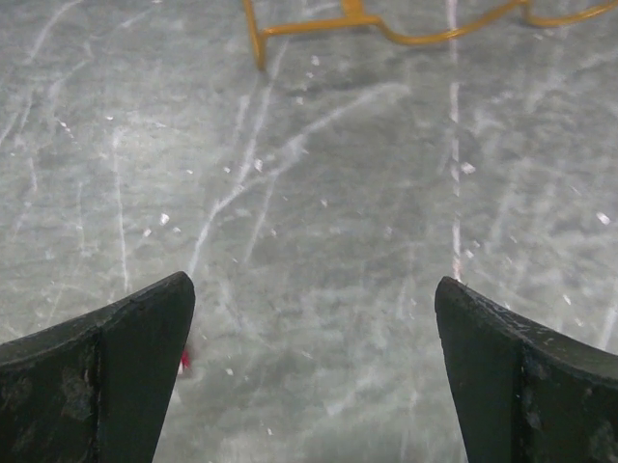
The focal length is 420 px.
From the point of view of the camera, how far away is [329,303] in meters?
0.266

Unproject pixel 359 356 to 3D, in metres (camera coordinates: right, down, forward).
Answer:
(0.033, 0.080, 0.264)

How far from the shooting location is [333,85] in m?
0.281

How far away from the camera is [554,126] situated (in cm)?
29.7

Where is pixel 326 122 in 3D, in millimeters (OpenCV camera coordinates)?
(12, -72, 278)

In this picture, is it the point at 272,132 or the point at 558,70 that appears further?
the point at 558,70

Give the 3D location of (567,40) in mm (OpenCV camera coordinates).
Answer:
(197, -146, 306)

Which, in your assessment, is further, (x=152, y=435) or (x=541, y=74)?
(x=541, y=74)

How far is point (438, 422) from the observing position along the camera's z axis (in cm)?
26.5

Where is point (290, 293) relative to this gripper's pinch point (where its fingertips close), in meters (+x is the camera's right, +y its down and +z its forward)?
(-0.013, 0.021, 0.114)

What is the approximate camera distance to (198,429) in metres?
0.250

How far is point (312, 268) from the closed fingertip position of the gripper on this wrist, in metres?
0.118

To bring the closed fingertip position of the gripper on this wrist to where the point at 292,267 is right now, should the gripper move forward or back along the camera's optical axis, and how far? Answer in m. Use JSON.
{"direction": "forward", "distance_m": 0.116}

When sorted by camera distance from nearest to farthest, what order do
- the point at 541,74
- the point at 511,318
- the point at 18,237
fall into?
the point at 511,318 < the point at 18,237 < the point at 541,74

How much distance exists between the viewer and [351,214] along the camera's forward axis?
27.3cm

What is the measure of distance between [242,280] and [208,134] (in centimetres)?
9.5

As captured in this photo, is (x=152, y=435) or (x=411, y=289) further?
(x=411, y=289)

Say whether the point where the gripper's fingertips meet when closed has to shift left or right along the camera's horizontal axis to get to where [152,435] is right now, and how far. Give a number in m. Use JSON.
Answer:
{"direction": "left", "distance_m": 0.045}

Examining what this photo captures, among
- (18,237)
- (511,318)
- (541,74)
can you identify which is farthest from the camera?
(541,74)

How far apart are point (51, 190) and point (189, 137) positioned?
87 mm

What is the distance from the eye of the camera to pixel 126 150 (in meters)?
0.262

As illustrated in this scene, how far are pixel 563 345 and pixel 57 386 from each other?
0.099 meters

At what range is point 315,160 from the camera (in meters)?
0.274

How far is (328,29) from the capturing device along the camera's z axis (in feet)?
0.936

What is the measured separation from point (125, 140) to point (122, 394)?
20.0 cm

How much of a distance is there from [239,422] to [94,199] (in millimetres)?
161

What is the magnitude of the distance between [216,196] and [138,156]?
53mm
